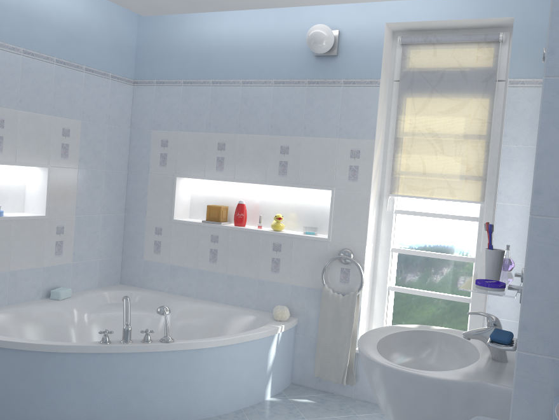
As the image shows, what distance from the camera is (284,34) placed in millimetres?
3822

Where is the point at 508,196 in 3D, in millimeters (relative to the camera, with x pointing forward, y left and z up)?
(3204, -1317, 75)

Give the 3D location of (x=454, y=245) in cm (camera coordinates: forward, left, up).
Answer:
(354, -111, -22)

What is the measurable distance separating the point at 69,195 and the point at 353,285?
2043 mm

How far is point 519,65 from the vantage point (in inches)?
125

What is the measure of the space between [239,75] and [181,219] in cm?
116

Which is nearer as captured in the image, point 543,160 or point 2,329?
point 543,160

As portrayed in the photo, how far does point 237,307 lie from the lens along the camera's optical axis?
4001 mm

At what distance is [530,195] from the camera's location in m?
3.15

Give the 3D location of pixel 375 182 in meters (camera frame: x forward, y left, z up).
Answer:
(3.64, -0.62, 0.18)

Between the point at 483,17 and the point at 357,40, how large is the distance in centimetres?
77

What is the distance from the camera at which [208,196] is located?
4.34 metres

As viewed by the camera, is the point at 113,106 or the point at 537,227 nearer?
the point at 537,227

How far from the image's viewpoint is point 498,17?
10.5ft

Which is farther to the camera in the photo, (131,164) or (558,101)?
(131,164)

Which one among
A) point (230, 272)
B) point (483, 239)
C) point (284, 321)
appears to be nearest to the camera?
point (483, 239)

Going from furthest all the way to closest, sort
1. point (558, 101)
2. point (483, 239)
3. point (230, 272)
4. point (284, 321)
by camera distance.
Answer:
point (230, 272), point (284, 321), point (483, 239), point (558, 101)

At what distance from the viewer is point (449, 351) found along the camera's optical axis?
2.11 meters

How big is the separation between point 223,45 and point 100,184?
4.47ft

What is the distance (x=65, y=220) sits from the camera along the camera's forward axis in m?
3.93

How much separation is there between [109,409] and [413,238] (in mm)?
2072

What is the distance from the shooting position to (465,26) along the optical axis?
135 inches

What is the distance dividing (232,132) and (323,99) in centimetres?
72
